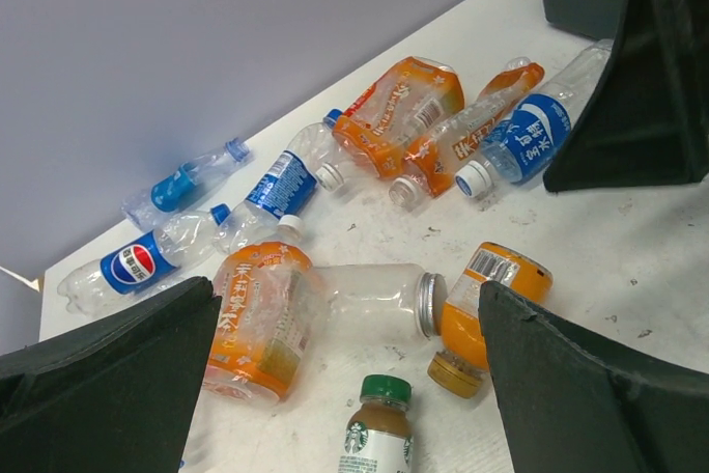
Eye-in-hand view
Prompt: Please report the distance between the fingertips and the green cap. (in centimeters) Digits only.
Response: 22.1

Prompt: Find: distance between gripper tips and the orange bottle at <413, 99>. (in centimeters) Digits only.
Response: 40.0

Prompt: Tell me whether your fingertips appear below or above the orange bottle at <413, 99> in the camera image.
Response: below

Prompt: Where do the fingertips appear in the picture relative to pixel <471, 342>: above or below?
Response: above

